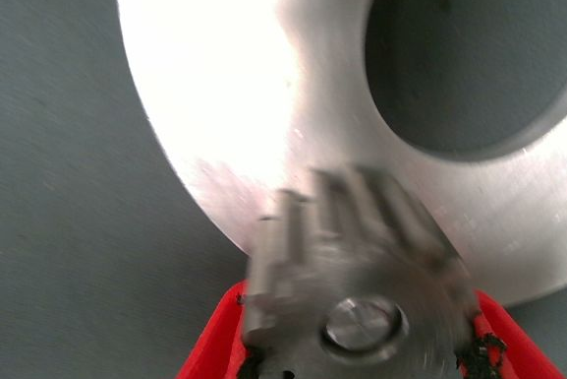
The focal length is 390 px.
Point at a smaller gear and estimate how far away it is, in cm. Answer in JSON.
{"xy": [361, 300], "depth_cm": 6.7}
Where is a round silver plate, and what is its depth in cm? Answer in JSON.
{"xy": [246, 52], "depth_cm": 7.3}
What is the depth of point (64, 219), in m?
0.092
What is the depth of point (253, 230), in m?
0.089
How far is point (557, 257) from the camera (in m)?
0.099
